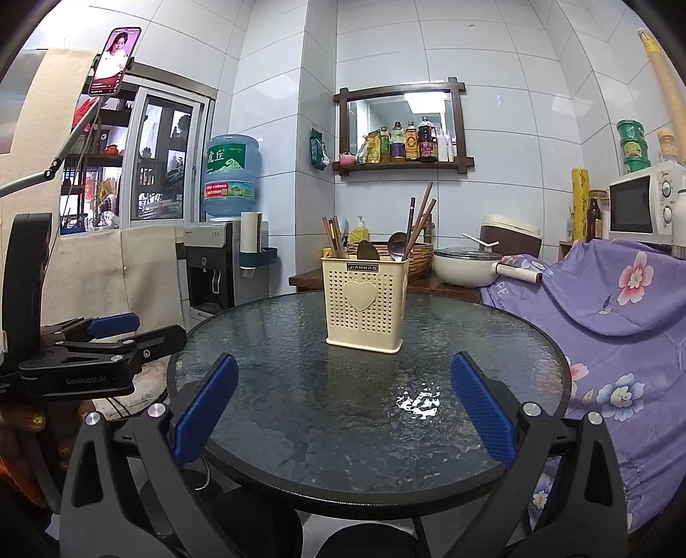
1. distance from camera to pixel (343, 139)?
about 1400 millimeters
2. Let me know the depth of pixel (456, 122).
about 1123 millimeters
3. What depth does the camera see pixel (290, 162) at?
about 1136 millimeters
